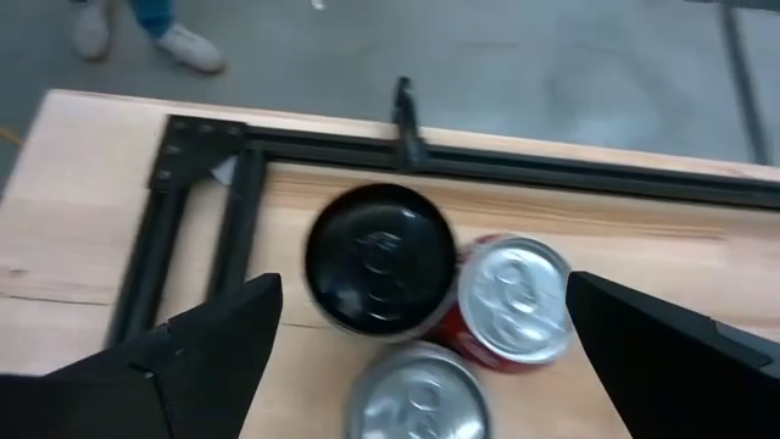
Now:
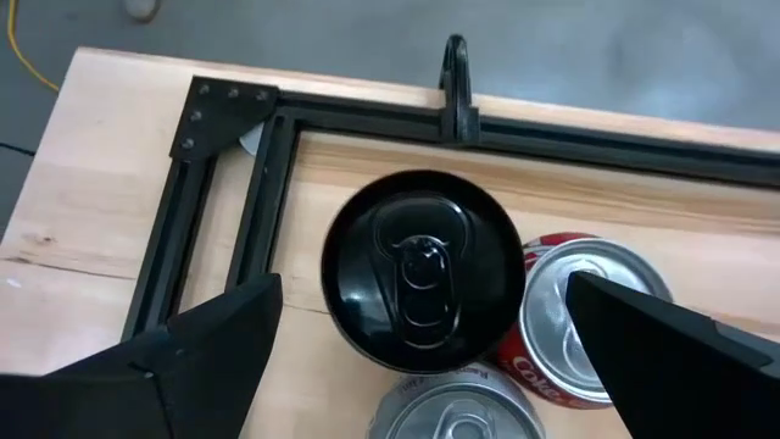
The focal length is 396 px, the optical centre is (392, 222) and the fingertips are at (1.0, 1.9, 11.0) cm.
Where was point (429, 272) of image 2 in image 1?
[387, 260]
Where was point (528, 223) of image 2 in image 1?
[470, 233]
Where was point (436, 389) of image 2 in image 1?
[400, 363]
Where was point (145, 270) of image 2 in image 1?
[122, 294]
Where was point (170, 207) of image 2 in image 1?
[148, 234]
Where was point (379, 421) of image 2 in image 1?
[353, 397]
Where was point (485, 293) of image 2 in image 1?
[432, 276]
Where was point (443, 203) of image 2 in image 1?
[397, 209]
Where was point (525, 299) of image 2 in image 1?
[463, 283]
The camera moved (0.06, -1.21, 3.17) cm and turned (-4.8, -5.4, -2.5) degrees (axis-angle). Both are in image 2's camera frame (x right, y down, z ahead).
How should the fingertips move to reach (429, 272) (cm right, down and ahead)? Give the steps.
Match in image 1: (387, 260)
Lens distortion: small
Corrected for the turn = (387, 260) rotated by (4.8, 5.4, 2.5) degrees = (423, 227)
Parallax in y = 227 − 272 = -45 px
Pixels from centre = 227 − 222 = 5 px
Depth = (focal length × move down − pixels from centre × move ahead) / parallax = (396 × (-1.21) − 5 × 3.17) / (-45) = (-479.16 − 15.85) / (-45) = -495.01 / (-45) = 11.0 cm
Right of the camera = (x − centre x) × depth / focal length = (429 − 392) × 11.0 / 396 = 1.0 cm
Down from the camera = (y − centre y) × depth / focal length = (272 − 222) × 11.0 / 396 = 1.4 cm
Offset = (right, down, depth) − fingertips = (1.0, 1.4, 11.0) − (1.0, 1.9, 11.0) = (0.0, -0.5, 0.0) cm
If I closed now, would that point be between the fingertips? yes
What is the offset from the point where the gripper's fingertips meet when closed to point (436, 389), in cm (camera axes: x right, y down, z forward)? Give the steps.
Match in image 1: (400, 363)
Lens distortion: small
Corrected for the turn = (400, 363) rotated by (4.8, 5.4, 2.5) degrees = (431, 328)
Parallax in y = 328 − 389 = -61 px
Pixels from centre = 328 − 222 = 106 px
Depth = (focal length × move down − pixels from centre × move ahead) / parallax = (396 × (-1.21) − 106 × 3.17) / (-61) = (-479.16 − 336.02) / (-61) = -815.18 / (-61) = 13.4 cm
Right of the camera = (x − centre x) × depth / focal length = (436 − 392) × 13.4 / 396 = 1.5 cm
Down from the camera = (y − centre y) × depth / focal length = (389 − 222) × 13.4 / 396 = 5.7 cm
Offset = (right, down, depth) − fingertips = (1.5, 5.7, 13.4) − (1.0, 1.9, 11.0) = (0.5, 3.8, 2.4) cm
If I closed now, would that point be between the fingertips? no
